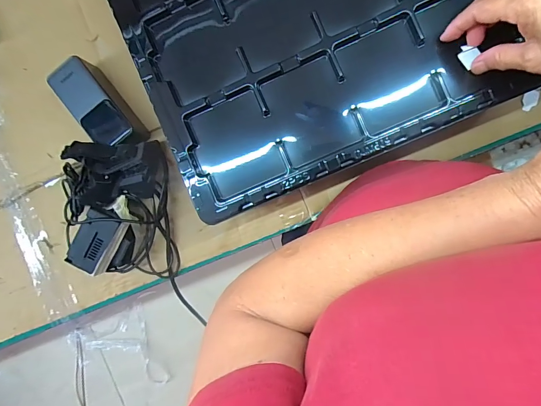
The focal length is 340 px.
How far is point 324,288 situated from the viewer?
0.701 feet

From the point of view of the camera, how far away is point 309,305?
0.216 metres

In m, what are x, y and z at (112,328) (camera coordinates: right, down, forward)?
(-0.583, 0.458, 1.300)

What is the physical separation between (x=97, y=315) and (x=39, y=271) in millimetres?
843

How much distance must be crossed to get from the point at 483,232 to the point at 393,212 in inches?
2.07

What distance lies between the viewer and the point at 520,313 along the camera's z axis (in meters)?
0.138

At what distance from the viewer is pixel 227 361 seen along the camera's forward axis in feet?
0.658

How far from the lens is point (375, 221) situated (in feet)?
0.718

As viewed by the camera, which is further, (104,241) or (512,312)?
(104,241)

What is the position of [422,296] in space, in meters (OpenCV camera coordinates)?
(0.074, 0.045, 0.165)

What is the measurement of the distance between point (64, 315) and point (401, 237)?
0.523 meters

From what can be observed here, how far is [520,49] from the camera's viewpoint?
257 millimetres

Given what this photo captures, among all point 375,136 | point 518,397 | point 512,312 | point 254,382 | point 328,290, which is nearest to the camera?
point 518,397

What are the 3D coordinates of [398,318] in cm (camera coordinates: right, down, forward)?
(6.0, 5.4, 16.0)

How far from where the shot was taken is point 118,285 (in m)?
0.504

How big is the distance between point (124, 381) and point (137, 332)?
0.222 meters

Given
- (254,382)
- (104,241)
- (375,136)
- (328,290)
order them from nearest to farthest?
(254,382), (328,290), (375,136), (104,241)

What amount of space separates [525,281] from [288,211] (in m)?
0.334

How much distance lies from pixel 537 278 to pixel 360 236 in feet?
0.302

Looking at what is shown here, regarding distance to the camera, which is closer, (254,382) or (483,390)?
(483,390)

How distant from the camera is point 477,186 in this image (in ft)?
0.653

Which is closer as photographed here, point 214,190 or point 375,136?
point 375,136

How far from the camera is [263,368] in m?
0.186
